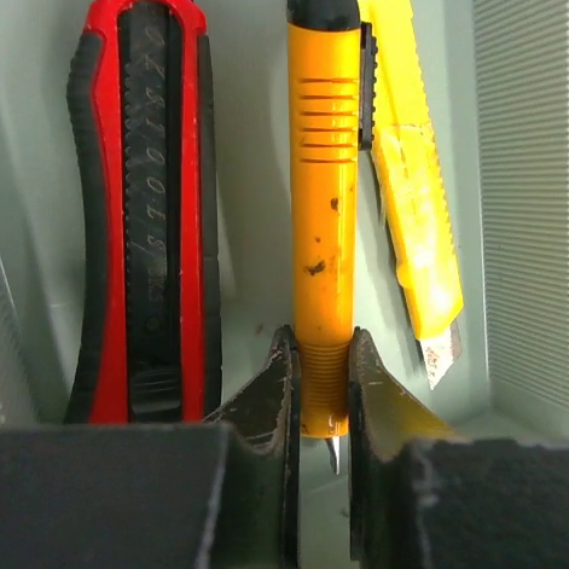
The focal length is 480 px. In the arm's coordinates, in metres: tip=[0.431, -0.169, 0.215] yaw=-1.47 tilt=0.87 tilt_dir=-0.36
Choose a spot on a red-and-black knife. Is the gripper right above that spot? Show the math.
Red-and-black knife: at (139, 82)
Going straight down, the gripper lands at: (316, 337)
Error right in the picture ~ -0.054 m
Error up in the picture ~ 0.070 m
Picture right, in the arm's axes = (cos(yaw), sin(yaw)) = (cos(-1.47), sin(-1.47)) = (0.101, -0.995)
Picture up, in the arm's axes = (-sin(yaw), cos(yaw)) = (0.995, 0.101)
Move = error right * picture right + error up * picture up = -0.054 * (0.101, -0.995) + 0.070 * (0.995, 0.101) = (0.064, 0.061) m
Target = tip + move = (0.431, -0.169) + (0.064, 0.061) = (0.495, -0.108) m
Length of the move = sqrt(0.064**2 + 0.061**2) = 0.088 m
Lined up (within 0.02 m)? 0.088 >= 0.02, so no
